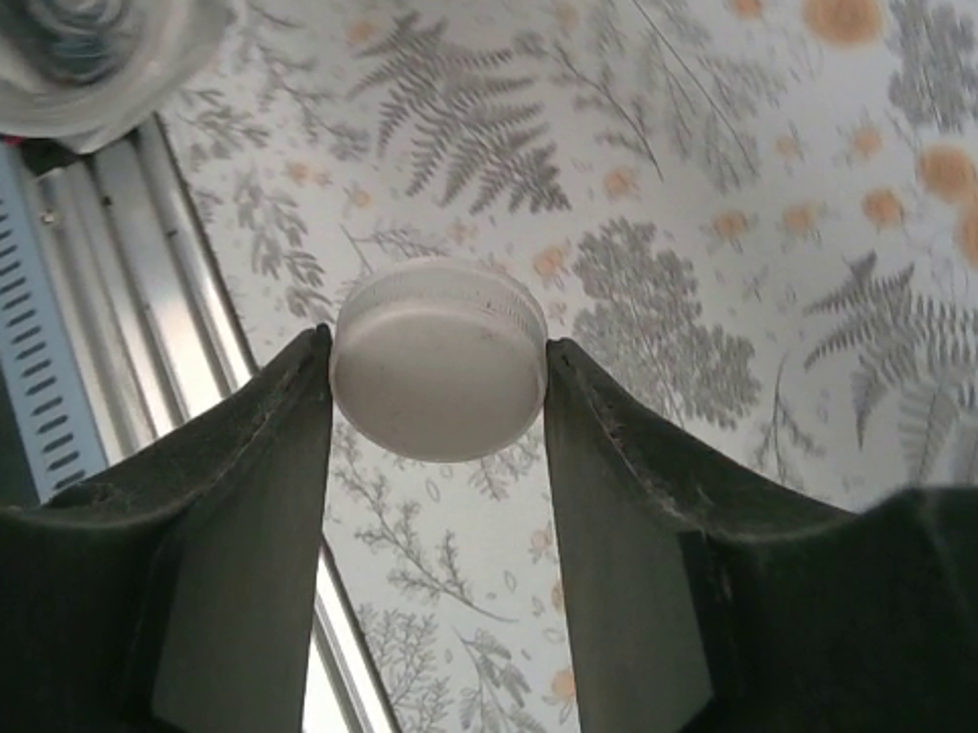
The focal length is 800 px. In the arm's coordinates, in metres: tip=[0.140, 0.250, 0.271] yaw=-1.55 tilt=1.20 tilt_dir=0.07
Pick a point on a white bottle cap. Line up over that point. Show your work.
White bottle cap: at (441, 362)
Going straight down, the gripper lands at: (441, 353)
Error right in the picture ≈ 0.002 m
Error up in the picture ≈ -0.004 m
Picture right, in the arm's axes = (cos(yaw), sin(yaw)) = (cos(-1.55), sin(-1.55)) = (0.021, -1.000)
Picture up, in the arm's axes = (-sin(yaw), cos(yaw)) = (1.000, 0.021)
Move = error right × picture right + error up × picture up = 0.002 × (0.021, -1.000) + (-0.004) × (1.000, 0.021) = (-0.004, -0.002) m
Goal = tip + move = (0.140, 0.250) + (-0.004, -0.002) = (0.136, 0.248) m
Length of the move = √((-0.004)² + (-0.002)²) = 0.004 m
Lined up before moving (within 0.02 m)? 0.004 < 0.02, so yes
